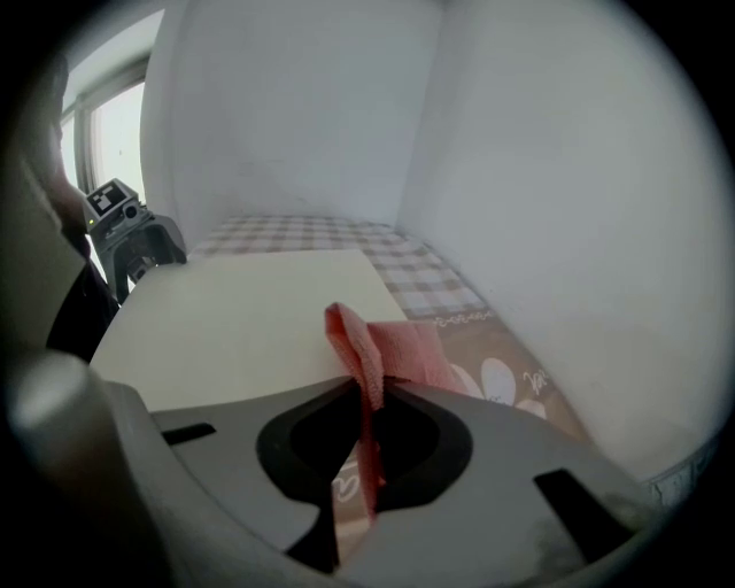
distance camera the spot at pixel (480, 371)
A: 0.771 m B: 0.489 m C: 0.310 m D: 0.196 m
D
What margin of depth does the spot at pixel (507, 188) have over the cloth at pixel (373, 346)?
A: 0.096 m B: 0.051 m C: 0.027 m D: 0.182 m
D
What is the distance between the camera and the spot at pixel (286, 281)?
A: 0.405 m B: 0.836 m C: 0.196 m
C
Estimate depth: the spot at pixel (211, 236).
A: 0.375 m B: 0.265 m
A
Work out how far the spot at pixel (458, 245) is from the camera's viewpoint.
A: 0.238 m B: 0.436 m C: 0.071 m D: 0.130 m
B
What is the Euclidean distance between the spot at pixel (507, 188) and the cloth at pixel (373, 346)?
A: 0.831 m B: 0.431 m
B
